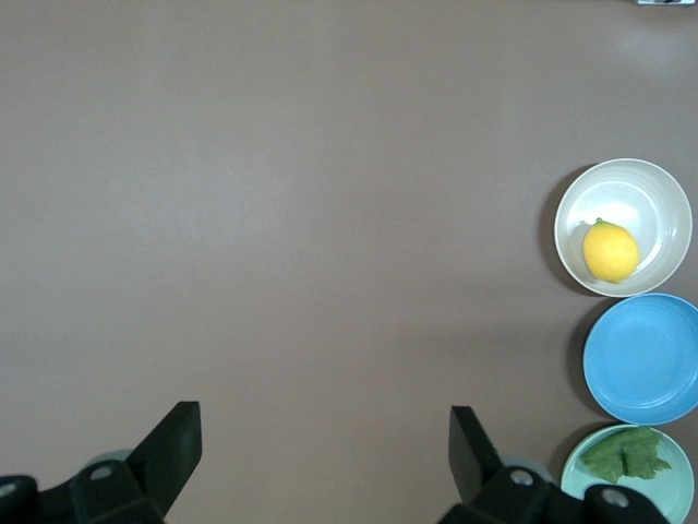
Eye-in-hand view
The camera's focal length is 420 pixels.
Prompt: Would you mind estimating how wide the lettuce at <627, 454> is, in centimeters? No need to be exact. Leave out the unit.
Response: 7

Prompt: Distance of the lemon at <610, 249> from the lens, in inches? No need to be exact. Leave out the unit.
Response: 22

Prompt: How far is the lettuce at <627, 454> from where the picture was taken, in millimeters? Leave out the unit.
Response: 632

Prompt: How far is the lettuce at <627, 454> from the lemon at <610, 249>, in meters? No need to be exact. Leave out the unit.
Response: 0.32

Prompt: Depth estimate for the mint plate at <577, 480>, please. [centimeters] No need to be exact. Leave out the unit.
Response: 64

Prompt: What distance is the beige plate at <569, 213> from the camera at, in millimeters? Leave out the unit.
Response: 614

